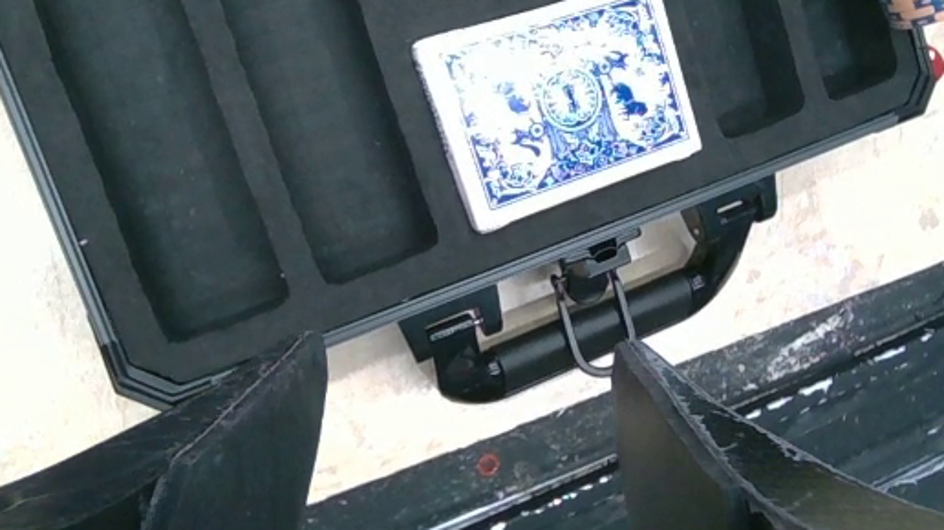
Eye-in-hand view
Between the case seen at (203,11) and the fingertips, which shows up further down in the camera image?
The fingertips
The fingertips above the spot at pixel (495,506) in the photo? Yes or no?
Yes
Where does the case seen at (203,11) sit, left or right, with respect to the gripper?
Left
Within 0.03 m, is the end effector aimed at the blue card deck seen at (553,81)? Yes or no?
No
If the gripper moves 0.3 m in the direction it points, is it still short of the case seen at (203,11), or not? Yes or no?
No
